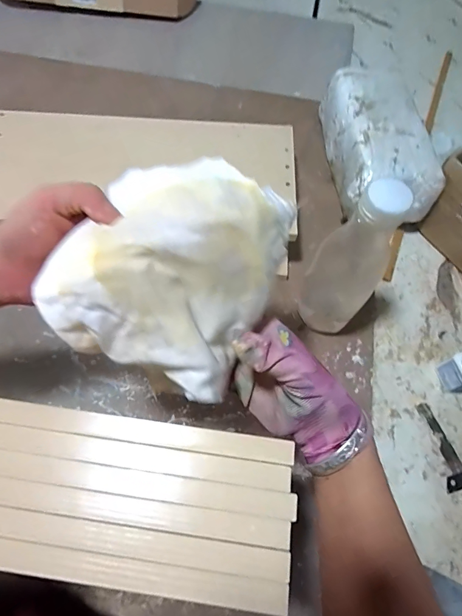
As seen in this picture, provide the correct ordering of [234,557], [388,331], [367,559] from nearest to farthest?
[234,557], [367,559], [388,331]

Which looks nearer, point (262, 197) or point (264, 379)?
point (262, 197)

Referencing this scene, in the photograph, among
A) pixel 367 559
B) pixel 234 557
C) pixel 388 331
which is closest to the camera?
pixel 234 557

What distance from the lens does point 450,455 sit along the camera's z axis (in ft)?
1.462

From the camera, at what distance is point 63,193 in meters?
0.238

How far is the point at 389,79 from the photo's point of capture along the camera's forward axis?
1.817 ft

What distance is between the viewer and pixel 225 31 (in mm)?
782

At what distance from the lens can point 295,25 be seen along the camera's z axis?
79.3 centimetres

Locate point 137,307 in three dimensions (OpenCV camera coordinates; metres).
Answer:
(-0.057, 0.000, 0.224)

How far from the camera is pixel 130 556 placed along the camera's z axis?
0.212 metres

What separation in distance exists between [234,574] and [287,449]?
7.5 centimetres

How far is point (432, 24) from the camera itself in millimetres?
823

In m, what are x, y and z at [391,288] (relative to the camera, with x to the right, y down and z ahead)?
(0.237, -0.029, 0.544)

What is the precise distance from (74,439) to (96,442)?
15mm

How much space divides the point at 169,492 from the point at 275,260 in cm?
16.4

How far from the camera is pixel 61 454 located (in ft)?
0.773

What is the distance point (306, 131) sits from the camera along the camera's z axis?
0.654 m

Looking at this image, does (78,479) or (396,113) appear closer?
(78,479)

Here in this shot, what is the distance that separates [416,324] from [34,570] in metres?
0.503

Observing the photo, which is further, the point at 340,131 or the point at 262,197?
the point at 340,131

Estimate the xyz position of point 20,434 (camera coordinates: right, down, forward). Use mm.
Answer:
(-137, 82, 240)

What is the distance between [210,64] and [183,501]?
85.8cm

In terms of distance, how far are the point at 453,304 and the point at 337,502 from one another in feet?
1.309
